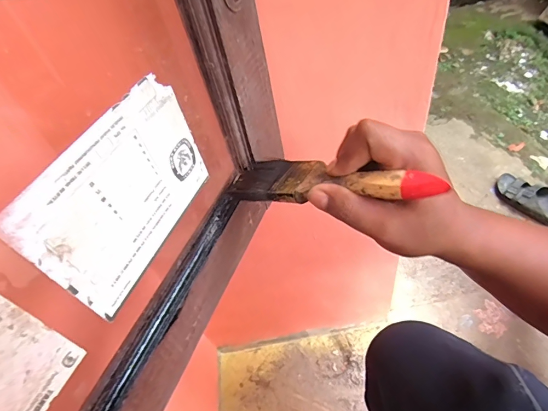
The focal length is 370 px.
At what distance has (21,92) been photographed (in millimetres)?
314

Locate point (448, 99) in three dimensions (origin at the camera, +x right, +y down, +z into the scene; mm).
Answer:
(763, -463, 1531)

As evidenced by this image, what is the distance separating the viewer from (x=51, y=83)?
32.2 cm

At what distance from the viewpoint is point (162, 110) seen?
249 millimetres

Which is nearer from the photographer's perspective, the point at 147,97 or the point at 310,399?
the point at 147,97

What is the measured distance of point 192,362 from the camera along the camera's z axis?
2.451 ft

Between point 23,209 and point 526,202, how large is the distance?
1.23 metres

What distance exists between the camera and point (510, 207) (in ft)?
3.54

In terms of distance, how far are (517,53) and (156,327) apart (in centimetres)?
212.8

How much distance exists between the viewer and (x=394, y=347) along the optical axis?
1.607 ft

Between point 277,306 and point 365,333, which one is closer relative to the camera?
point 277,306

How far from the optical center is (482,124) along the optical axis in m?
1.36

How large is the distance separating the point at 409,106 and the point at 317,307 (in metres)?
0.48

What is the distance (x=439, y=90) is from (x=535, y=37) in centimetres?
67.7

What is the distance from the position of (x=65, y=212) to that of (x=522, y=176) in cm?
133.9

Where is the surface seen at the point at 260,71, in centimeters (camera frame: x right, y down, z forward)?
(-1.1, -11.8, 33.2)

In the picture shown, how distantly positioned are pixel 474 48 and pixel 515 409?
1.96 meters

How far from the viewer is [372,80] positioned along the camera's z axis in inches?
15.30

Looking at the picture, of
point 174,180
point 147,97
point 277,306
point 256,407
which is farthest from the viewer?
point 256,407

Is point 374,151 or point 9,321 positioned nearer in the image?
point 9,321

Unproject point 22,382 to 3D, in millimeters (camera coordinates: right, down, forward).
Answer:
(-120, 85, 196)

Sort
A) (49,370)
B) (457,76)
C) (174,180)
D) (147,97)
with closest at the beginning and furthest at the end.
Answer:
(49,370)
(147,97)
(174,180)
(457,76)

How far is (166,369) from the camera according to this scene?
11.34 inches
